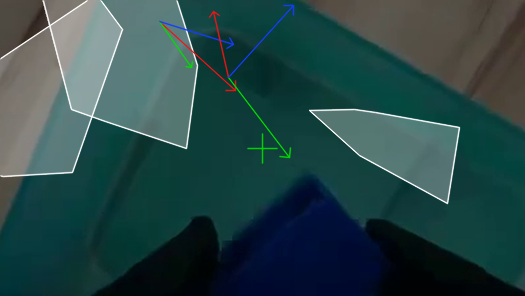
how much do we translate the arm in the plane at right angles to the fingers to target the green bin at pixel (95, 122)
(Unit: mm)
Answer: 72 millimetres left / 15 millimetres up
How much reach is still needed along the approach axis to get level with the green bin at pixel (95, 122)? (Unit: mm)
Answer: ~64 millimetres
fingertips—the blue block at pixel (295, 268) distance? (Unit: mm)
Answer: ~24 millimetres
